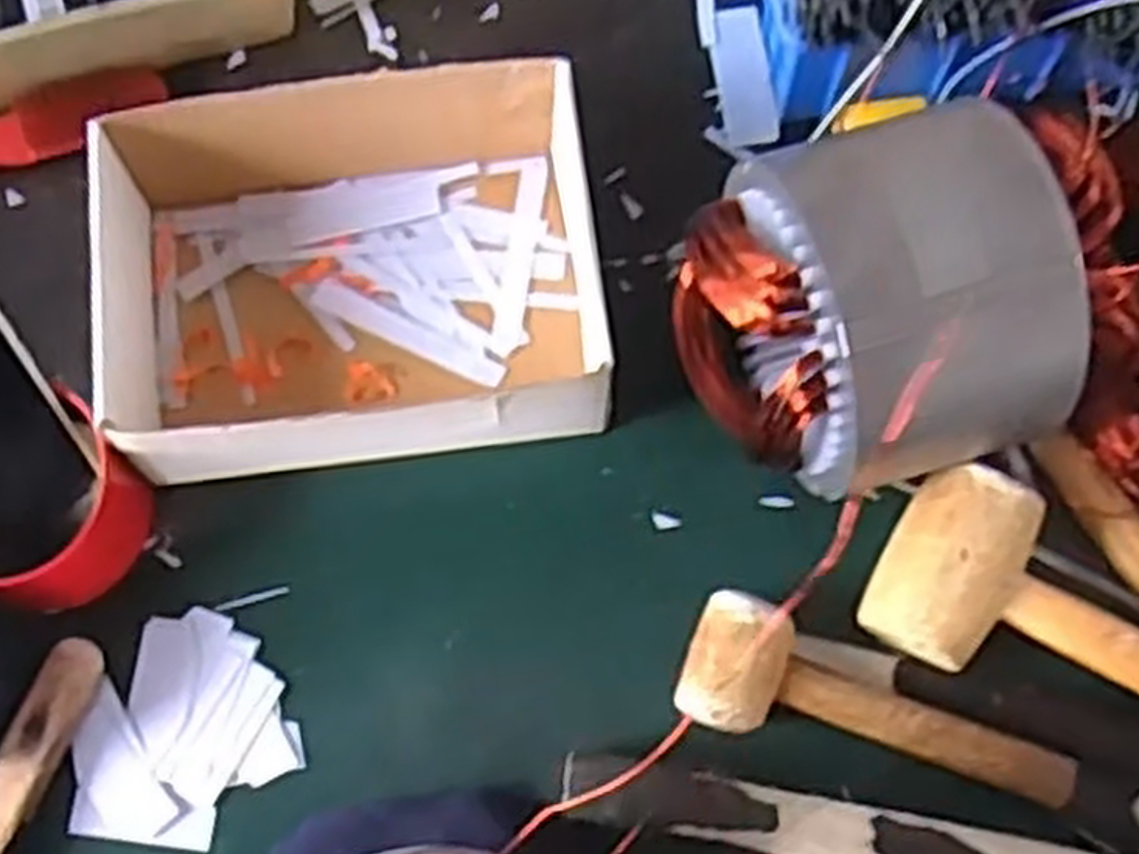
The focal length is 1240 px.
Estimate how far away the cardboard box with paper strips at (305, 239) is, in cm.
63.2
